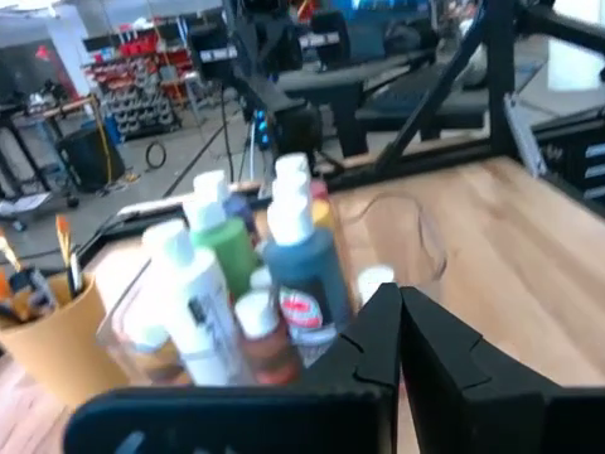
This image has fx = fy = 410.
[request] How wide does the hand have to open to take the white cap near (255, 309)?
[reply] 2.5 centimeters
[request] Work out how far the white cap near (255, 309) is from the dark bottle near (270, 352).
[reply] 3.6 centimeters
